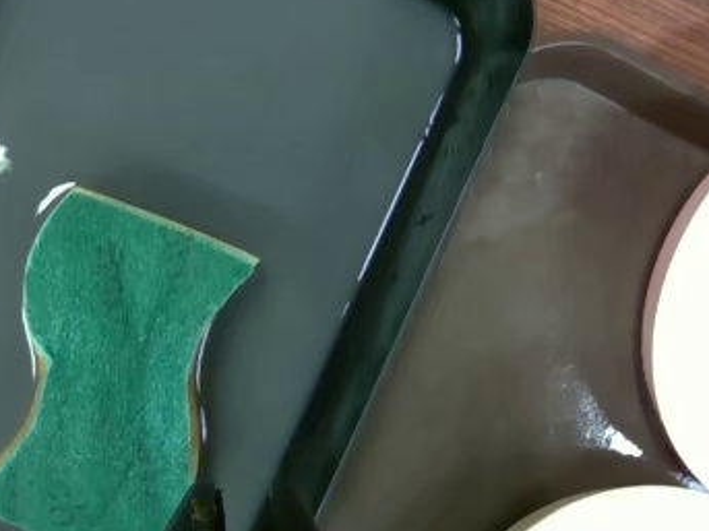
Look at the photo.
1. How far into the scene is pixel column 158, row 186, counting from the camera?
around 23.4 cm
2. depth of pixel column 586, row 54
around 26.6 cm
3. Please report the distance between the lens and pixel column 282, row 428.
around 25.5 cm
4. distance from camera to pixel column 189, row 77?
around 23.4 cm
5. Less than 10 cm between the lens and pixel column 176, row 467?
nope
